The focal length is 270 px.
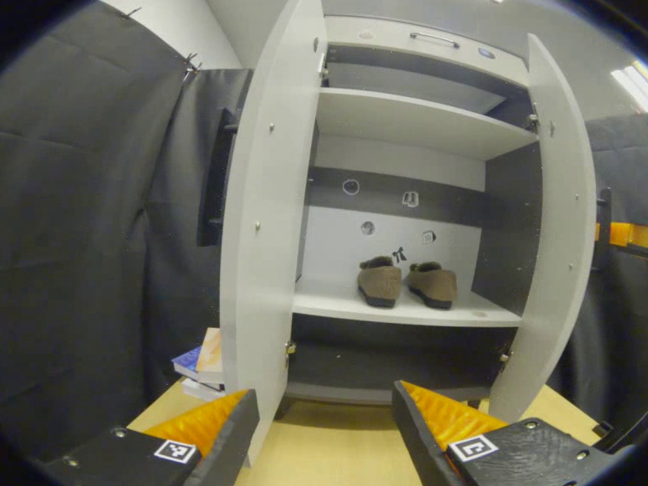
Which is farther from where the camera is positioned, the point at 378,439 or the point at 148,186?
the point at 148,186

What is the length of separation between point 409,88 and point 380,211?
0.412 metres

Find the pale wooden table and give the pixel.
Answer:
(333, 462)

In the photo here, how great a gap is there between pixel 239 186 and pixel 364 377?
1.707 feet

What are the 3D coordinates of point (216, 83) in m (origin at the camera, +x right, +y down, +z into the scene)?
(-0.553, -0.962, 1.079)

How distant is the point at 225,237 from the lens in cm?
19.8

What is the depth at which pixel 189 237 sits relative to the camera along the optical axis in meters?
1.003

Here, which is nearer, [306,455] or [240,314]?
[240,314]

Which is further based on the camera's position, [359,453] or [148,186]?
[148,186]

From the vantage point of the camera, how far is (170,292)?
96.8 centimetres

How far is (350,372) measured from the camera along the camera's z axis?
0.529m

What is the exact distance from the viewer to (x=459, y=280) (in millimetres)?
687

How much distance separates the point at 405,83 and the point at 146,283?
124.3 centimetres

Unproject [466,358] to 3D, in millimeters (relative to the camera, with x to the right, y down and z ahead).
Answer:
(398, 356, 599)

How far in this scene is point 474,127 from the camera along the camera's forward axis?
47.5cm

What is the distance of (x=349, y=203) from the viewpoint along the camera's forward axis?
68.5cm

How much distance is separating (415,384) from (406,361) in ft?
0.356

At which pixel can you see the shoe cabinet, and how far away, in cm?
[404,120], 52.6 cm

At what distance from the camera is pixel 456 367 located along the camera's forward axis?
552 mm
